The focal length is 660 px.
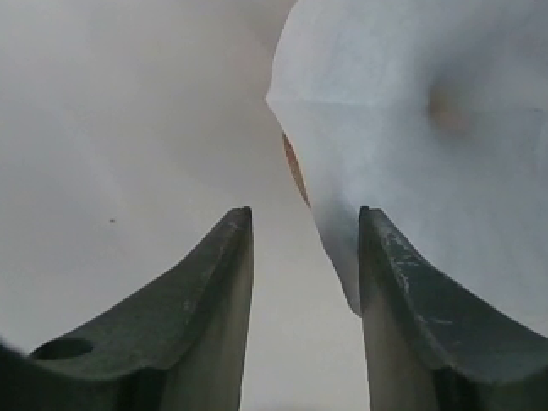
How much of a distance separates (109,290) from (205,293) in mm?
312

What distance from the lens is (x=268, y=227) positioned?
37.8 centimetres

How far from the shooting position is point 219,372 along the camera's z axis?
92mm

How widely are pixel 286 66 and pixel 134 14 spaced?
0.270 metres

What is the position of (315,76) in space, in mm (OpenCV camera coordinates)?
(9, -28, 139)

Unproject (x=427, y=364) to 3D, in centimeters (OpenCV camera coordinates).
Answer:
(1.5, 1.6, 6.7)

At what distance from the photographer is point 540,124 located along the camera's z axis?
0.522ft

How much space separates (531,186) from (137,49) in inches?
10.95

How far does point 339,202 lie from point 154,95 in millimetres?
258

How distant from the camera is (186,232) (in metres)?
0.385

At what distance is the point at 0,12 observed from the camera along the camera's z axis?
39.1 centimetres

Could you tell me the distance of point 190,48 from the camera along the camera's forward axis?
1.232 feet

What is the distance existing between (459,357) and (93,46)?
355mm

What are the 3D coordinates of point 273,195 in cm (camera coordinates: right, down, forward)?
(0.0, -0.6, 37.6)

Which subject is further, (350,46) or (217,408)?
(350,46)

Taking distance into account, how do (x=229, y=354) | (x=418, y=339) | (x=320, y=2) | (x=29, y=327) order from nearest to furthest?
1. (x=418, y=339)
2. (x=229, y=354)
3. (x=320, y=2)
4. (x=29, y=327)

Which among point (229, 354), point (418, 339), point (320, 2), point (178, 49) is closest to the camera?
point (418, 339)

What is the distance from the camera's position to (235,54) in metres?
0.372

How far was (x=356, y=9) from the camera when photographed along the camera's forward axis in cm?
13.9

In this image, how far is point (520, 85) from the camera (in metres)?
0.163

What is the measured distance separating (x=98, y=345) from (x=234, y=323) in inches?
1.35

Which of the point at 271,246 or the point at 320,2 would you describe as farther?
the point at 271,246

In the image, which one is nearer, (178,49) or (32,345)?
(178,49)
